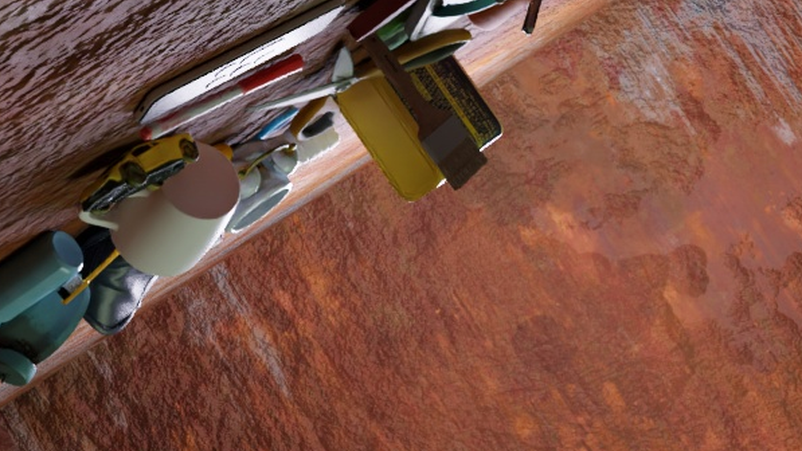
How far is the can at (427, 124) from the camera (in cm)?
119.2
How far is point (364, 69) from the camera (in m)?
1.057
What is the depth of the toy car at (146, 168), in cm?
84.5
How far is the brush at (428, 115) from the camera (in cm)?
92.0
